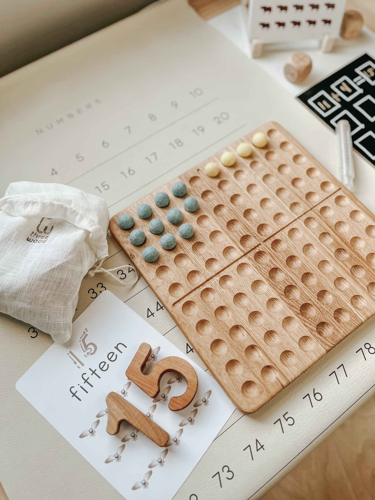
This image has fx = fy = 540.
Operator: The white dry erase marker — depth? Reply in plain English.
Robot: It's roughly 23.8 inches from the lens.
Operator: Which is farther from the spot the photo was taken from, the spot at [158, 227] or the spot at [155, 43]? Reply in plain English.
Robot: That would be the spot at [155, 43].
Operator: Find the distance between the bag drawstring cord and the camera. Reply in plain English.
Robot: Depth: 22.1 inches.
